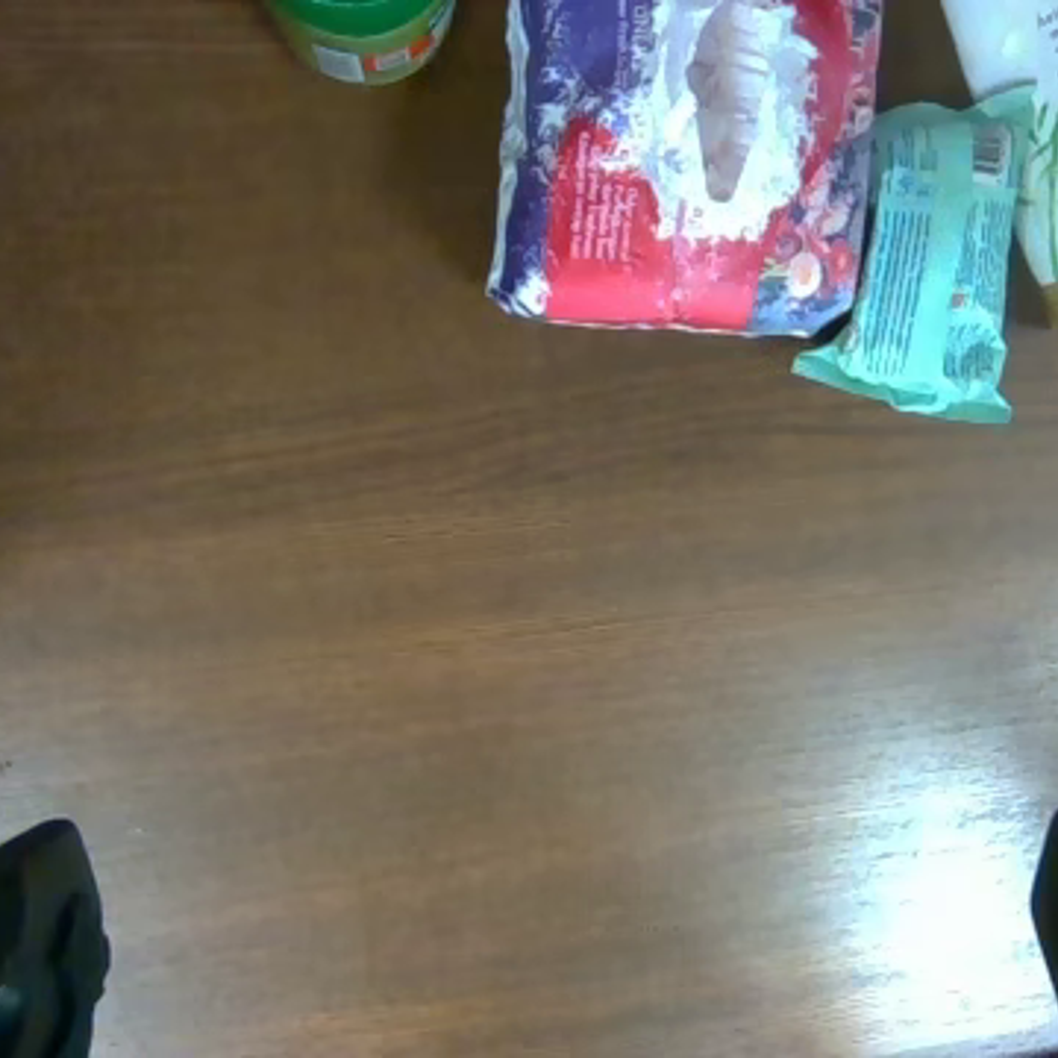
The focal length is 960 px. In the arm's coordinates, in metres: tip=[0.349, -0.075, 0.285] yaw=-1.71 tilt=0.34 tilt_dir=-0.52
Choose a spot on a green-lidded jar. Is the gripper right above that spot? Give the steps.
Green-lidded jar: pixel (365, 42)
Going straight down, the gripper lands at: (479, 511)
Error right in the picture ≈ -0.037 m
Error up in the picture ≈ 0.156 m
Picture right, in the arm's axes = (cos(yaw), sin(yaw)) = (cos(-1.71), sin(-1.71)) = (-0.139, -0.990)
Picture up, in the arm's axes = (-sin(yaw), cos(yaw)) = (0.990, -0.139)
Move = error right · picture right + error up · picture up = -0.037 · (-0.139, -0.990) + 0.156 · (0.990, -0.139) = (0.160, 0.015) m
Goal = tip + move = (0.349, -0.075) + (0.160, 0.015) = (0.509, -0.060) m
Distance to move = √(0.160² + 0.015²) = 0.161 m
Lined up (within 0.02 m)? 0.161 ≥ 0.02, so no
